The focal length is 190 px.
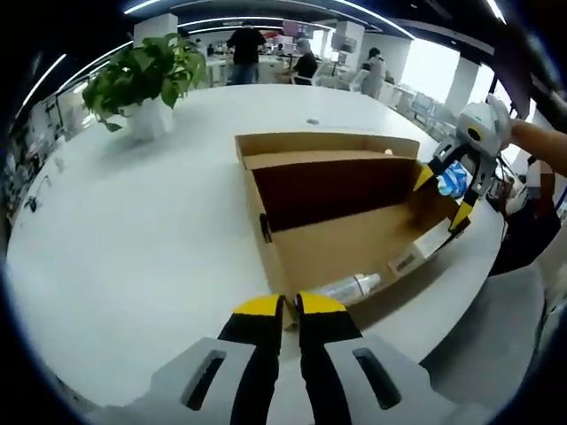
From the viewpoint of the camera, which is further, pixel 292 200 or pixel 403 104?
pixel 403 104

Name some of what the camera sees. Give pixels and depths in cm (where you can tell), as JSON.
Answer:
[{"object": "white table", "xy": [134, 256], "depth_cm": 18.9}, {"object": "potted plant", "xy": [147, 75]}, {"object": "pack", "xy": [452, 177]}, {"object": "open cardboard shoe box", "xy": [355, 235], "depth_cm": 25.7}]

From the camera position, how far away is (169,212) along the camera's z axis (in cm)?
24.6

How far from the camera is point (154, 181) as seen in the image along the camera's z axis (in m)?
0.29

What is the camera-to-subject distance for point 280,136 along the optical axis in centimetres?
33.6

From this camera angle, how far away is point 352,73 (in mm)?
2392

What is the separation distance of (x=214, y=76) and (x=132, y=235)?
3.43m

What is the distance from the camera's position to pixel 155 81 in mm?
261

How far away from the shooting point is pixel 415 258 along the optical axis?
7.17 inches

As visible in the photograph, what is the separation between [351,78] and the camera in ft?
8.06

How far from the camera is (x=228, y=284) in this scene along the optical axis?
0.634ft

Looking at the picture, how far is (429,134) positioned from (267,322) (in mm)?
2979

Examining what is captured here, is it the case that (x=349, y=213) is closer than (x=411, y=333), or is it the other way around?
(x=411, y=333)

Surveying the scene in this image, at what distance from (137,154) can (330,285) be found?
513mm

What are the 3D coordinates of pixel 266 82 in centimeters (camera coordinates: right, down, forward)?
(-38.6, -203.0, 245.4)

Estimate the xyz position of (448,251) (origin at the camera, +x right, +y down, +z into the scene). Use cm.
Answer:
(30.0, 7.8, 25.4)

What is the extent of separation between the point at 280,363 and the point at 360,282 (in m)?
0.12

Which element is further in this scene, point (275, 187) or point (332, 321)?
point (275, 187)
